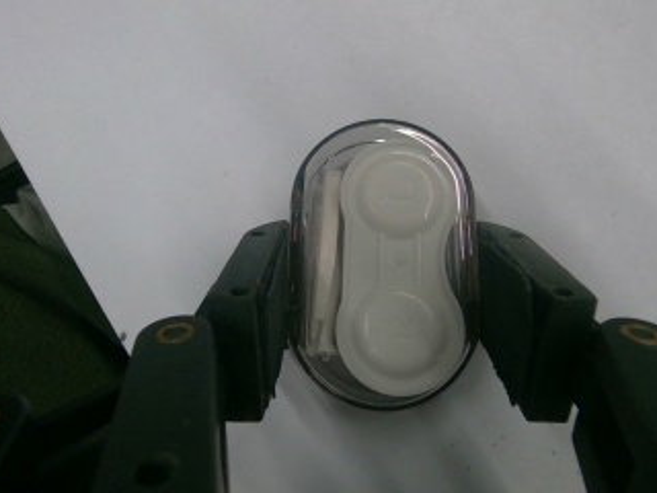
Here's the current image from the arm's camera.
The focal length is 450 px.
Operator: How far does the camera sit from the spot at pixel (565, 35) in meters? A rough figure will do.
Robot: 0.12 metres.
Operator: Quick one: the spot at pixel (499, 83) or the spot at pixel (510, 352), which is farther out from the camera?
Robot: The spot at pixel (499, 83).
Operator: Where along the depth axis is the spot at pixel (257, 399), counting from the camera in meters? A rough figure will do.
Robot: 0.07 metres.
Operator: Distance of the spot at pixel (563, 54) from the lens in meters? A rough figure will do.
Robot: 0.12 metres.
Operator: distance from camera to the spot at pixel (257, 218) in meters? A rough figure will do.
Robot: 0.12 metres.
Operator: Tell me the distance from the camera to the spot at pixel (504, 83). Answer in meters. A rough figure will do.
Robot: 0.12 metres.
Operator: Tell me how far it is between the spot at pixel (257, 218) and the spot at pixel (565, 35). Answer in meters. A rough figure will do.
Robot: 0.10 metres.
